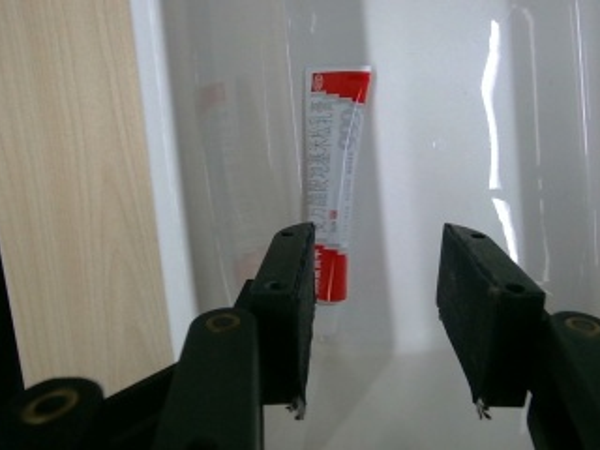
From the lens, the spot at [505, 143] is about 0.203 meters away.
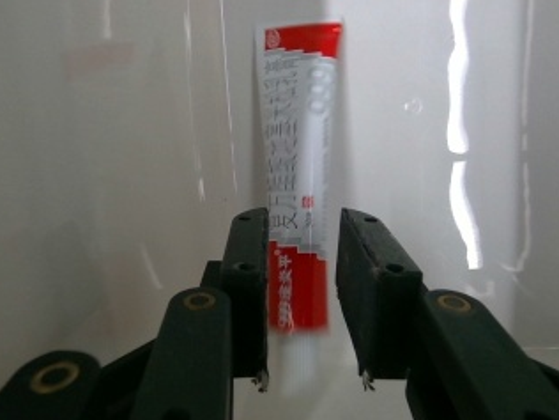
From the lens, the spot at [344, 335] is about 0.174 meters away.
